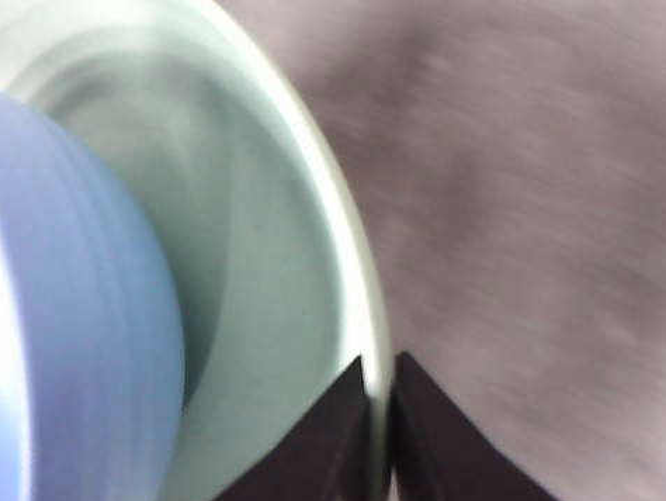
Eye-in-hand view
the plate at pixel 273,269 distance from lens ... 14.3 centimetres.
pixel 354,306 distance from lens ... 11.9 centimetres.
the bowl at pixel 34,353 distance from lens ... 10.1 centimetres.
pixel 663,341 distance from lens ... 19.4 centimetres.
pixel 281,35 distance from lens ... 31.5 centimetres.
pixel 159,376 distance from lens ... 12.9 centimetres.
